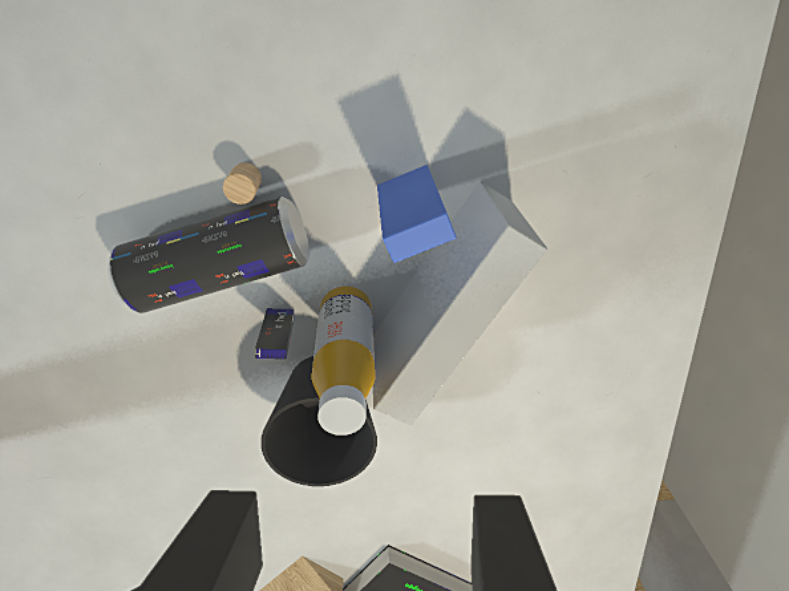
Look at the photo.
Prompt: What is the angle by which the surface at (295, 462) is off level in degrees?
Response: approx. 80 deg

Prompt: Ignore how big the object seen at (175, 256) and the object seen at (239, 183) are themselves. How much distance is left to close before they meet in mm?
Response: approx. 4 mm

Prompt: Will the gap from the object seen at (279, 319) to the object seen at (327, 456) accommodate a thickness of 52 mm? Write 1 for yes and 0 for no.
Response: 0

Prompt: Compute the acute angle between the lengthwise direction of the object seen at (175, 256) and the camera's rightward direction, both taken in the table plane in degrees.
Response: approx. 16 deg

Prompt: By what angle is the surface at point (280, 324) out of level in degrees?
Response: approx. 90 deg

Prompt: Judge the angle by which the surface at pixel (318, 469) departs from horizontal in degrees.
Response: approx. 80 deg

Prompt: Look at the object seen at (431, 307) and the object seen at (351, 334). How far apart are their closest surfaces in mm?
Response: approx. 11 mm

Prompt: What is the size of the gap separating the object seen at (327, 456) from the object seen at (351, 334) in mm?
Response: approx. 12 mm

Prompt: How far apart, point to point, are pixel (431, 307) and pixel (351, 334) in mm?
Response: approx. 60 mm

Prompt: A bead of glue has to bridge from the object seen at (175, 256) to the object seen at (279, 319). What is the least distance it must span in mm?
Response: approx. 39 mm

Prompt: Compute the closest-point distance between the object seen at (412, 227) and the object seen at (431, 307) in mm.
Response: approx. 27 mm

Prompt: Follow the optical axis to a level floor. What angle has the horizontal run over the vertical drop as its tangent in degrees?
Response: approx. 28 deg

